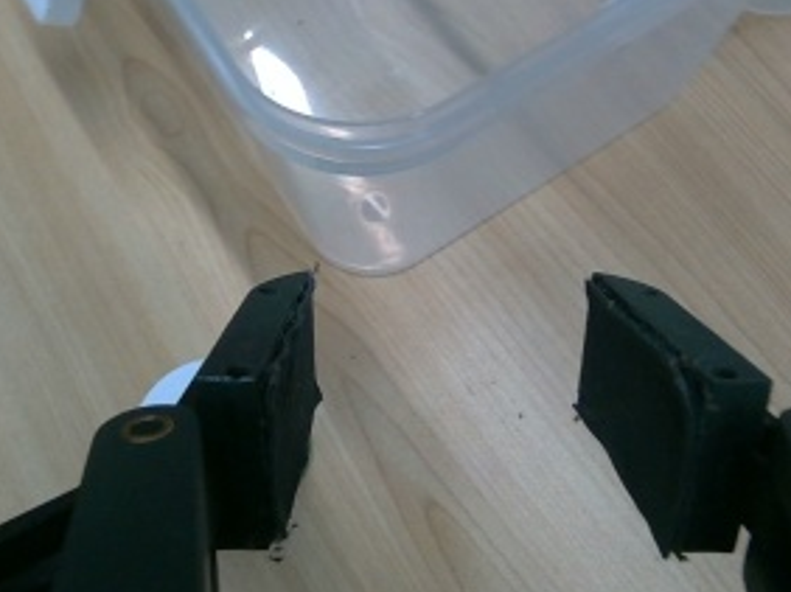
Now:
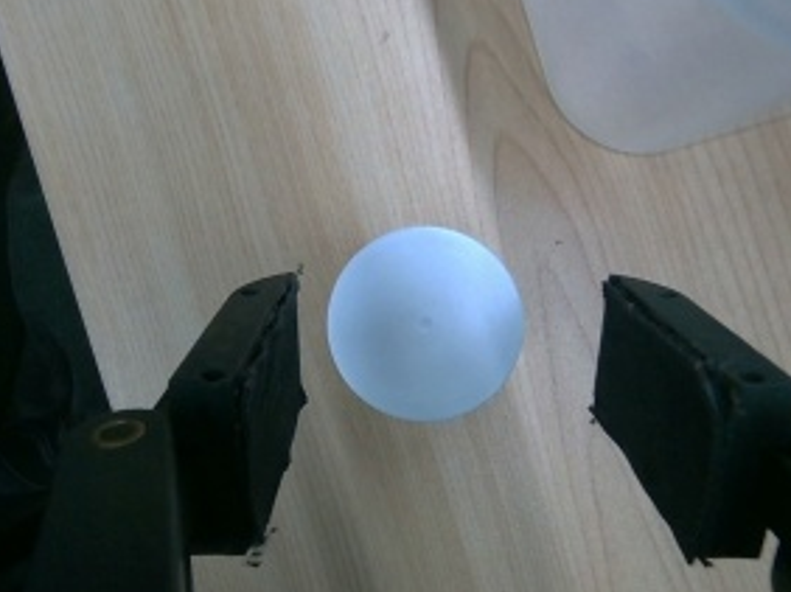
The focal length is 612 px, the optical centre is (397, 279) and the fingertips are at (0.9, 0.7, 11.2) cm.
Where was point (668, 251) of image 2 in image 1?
[441, 337]
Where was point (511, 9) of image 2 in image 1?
[271, 200]
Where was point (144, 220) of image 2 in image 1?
[8, 439]
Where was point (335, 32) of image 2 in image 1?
[142, 251]
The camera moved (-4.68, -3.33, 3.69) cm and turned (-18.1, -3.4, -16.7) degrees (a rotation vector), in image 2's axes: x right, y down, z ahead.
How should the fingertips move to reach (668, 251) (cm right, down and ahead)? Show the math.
Match in image 1: (441, 337)
Lens distortion: small
Corrected for the turn = (441, 337) rotated by (18.1, 3.4, 16.7) degrees = (488, 160)
Parallax in x = 488 − 668 = -180 px
Pixels from centre = 488 − 397 = 91 px
Depth = (focal length × move right − pixels from centre × move ahead) ÷ parallax = (612 × (-4.68) − 91 × 3.69) ÷ (-180) = (-2864.16 − 335.79) ÷ (-180) = -3199.95 ÷ (-180) = 17.8 cm
Right of the camera = (x − centre x) × depth ÷ focal length = (668 − 397) × 17.8 ÷ 612 = 7.9 cm
Down from the camera = (y − centre y) × depth ÷ focal length = (251 − 279) × 17.8 ÷ 612 = -0.8 cm
From the fingertips = (right, down, depth) − fingertips = (7.9, -0.8, 17.8) − (0.9, 0.7, 11.2) = (7.0, -1.5, 6.6) cm
Between the fingers? no
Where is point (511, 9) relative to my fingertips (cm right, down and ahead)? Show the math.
Match in image 1: (271, 200)
Lens distortion: small
Corrected for the turn = (271, 200) rotated by (18.1, 3.4, 16.7) degrees = (357, -40)
Parallax in x = 357 − 511 = -154 px
Pixels from centre = 357 − 397 = -40 px
Depth = (focal length × move right − pixels from centre × move ahead) ÷ parallax = (612 × (-4.68) − (-40) × 3.69) ÷ (-154) = (-2864.16 − (-147.6)) ÷ (-154) = -2716.56 ÷ (-154) = 17.6 cm
Right of the camera = (x − centre x) × depth ÷ focal length = (511 − 397) × 17.6 ÷ 612 = 3.3 cm
Down from the camera = (y − centre y) × depth ÷ focal length = (9 − 279) × 17.6 ÷ 612 = -7.8 cm
From the fingertips = (right, down, depth) − fingertips = (3.3, -7.8, 17.6) − (0.9, 0.7, 11.2) = (2.4, -8.5, 6.4) cm
Between the fingers? no
